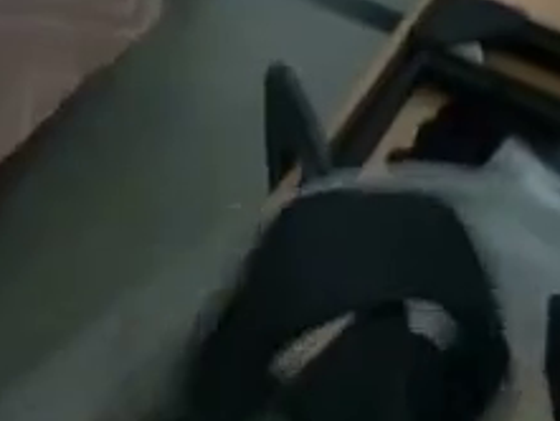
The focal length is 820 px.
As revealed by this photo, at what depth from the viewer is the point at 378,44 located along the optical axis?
60.57 inches

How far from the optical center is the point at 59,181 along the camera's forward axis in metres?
1.32

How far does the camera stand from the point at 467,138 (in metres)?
0.45

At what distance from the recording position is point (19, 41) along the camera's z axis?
3.751 ft

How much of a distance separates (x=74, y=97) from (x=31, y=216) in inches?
9.83

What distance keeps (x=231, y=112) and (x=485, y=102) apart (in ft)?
3.21

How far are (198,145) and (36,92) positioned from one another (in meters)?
0.27

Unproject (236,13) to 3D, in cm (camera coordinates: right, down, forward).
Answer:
(-7.7, -37.7, 159.3)

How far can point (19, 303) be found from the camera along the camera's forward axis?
1.20 meters

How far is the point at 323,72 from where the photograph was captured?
4.912ft

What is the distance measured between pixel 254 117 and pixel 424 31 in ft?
3.04

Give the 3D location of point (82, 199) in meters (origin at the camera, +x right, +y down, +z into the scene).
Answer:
(-0.293, -0.018, 1.306)

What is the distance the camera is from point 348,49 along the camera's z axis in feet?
5.03

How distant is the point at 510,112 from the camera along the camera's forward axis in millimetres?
466

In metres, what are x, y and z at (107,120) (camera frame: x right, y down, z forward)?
(-0.276, -0.149, 1.403)

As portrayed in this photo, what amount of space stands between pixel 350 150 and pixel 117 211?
880 mm

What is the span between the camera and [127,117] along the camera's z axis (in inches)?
55.48
